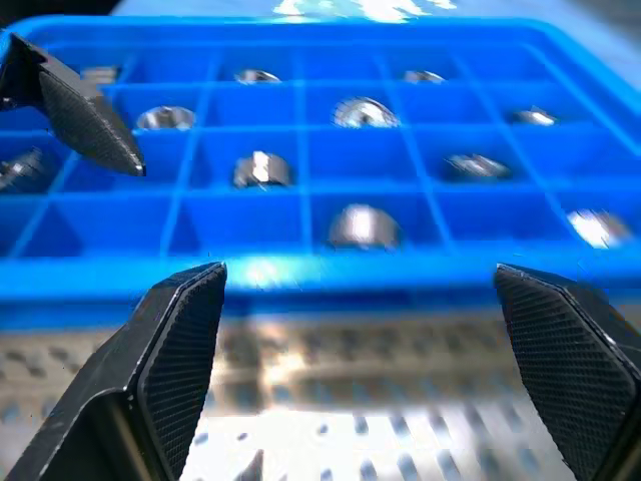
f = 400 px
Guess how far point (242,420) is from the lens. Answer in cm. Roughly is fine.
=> Approximately 14 cm.
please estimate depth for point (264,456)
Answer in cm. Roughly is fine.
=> Approximately 13 cm.
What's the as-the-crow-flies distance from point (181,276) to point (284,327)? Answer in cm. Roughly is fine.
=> Approximately 5 cm.
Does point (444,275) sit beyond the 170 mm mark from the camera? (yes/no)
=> No.
